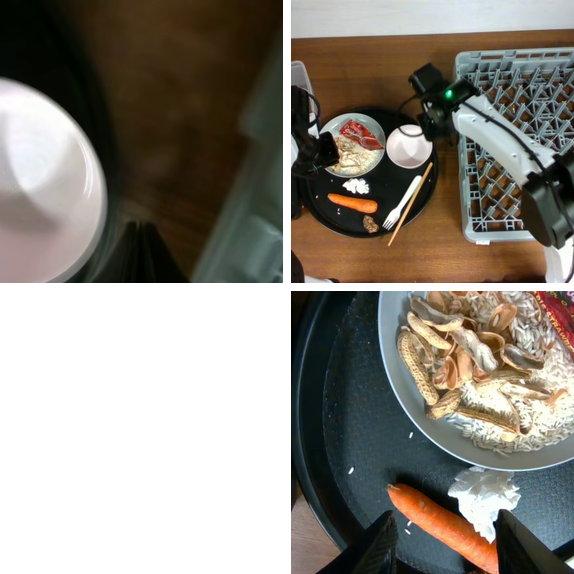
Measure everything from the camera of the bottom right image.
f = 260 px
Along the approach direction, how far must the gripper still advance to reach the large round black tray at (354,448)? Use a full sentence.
The large round black tray at (354,448) lies ahead of the gripper tips, along the gripper axis, by 9.5 cm.
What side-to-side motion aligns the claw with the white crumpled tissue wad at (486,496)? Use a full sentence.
I need to move sideways to line up with the white crumpled tissue wad at (486,496), and the move is 2.7 cm to the right.
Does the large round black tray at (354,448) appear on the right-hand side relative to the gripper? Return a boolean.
false
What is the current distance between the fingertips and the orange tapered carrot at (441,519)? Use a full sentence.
The Euclidean distance from the gripper fingertips to the orange tapered carrot at (441,519) is 10.7 cm.
